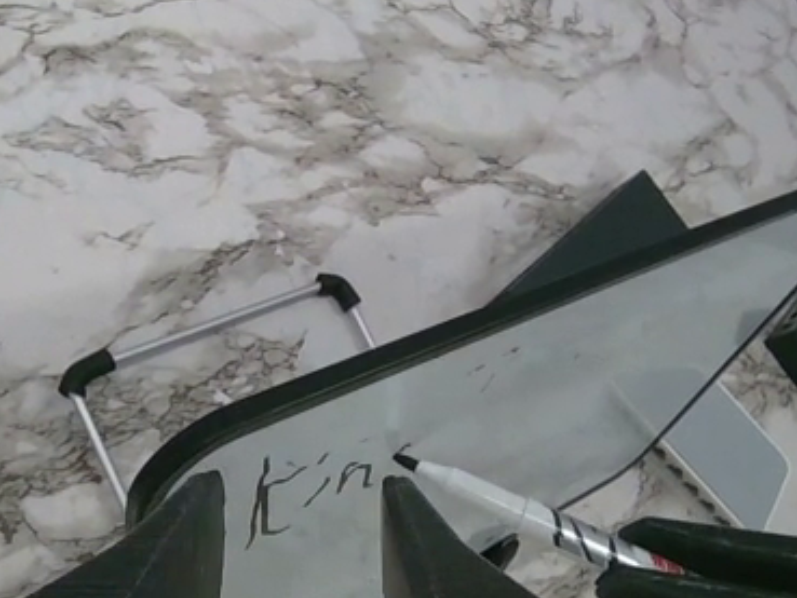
* **the marker @ (x=528, y=517) forward separation from fingertips along the tool axis:** 3.1 cm.
* **lateral correction for the whiteboard @ (x=512, y=393):** Right.
* **the whiteboard @ (x=512, y=393) depth (from camera):** 24.2 cm.
* **lateral correction for the marker @ (x=528, y=517):** Right.
